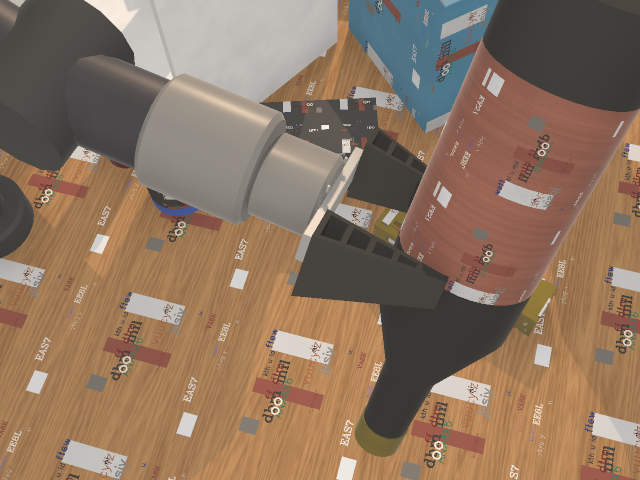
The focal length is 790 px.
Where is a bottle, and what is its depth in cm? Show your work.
Location: (505, 188)
Opposite edges: (417, 189), (557, 249)
Size in pixels = sqrt((557 - 417)^2 + (249 - 189)^2) = 152 px
Physical size: about 7.3 cm
Distance = focal length * physical size / size in pixels = 790 * 7.3 / 152 = 37.9 cm
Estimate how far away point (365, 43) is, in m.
0.913
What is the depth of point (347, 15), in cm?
95.1
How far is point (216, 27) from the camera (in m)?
0.748
